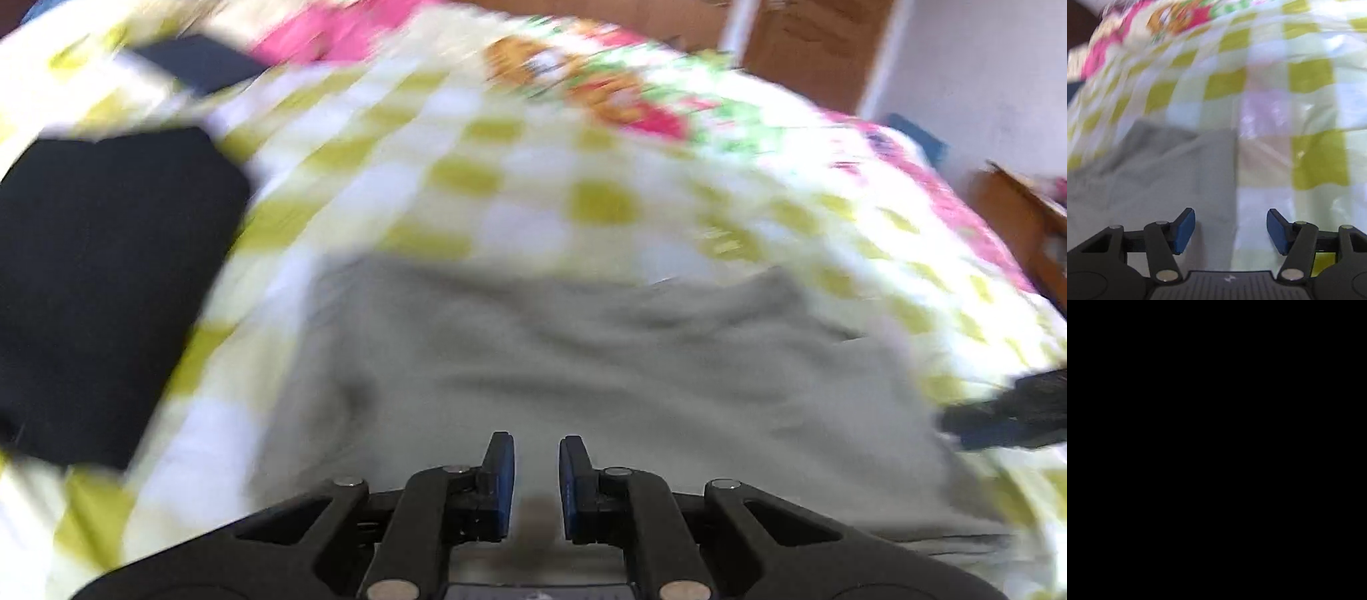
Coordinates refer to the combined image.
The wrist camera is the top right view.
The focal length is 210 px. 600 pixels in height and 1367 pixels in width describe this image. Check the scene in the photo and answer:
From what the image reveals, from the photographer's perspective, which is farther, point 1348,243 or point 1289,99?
point 1289,99

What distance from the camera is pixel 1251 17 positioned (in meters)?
0.341

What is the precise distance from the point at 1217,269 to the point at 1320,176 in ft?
0.346

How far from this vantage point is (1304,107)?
183 mm

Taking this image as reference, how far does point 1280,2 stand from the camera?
336 mm

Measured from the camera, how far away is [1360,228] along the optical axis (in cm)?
11.3

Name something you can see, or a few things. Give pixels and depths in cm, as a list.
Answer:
- pants [1146, 177]: 20.0 cm

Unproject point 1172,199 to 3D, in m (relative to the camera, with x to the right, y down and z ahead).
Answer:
(-0.037, 0.041, 0.172)

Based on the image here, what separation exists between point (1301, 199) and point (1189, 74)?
24.1cm

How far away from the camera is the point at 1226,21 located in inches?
14.66

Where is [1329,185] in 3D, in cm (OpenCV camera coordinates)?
(8.3, 2.6, 13.9)

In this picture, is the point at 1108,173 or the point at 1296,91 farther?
the point at 1108,173

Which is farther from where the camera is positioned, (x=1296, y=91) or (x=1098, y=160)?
(x=1098, y=160)

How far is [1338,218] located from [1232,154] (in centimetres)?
10.3

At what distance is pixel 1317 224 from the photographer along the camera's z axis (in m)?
0.130

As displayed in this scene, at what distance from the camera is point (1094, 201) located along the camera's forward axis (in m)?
0.221

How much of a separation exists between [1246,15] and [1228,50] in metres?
0.138

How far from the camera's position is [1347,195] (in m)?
0.129
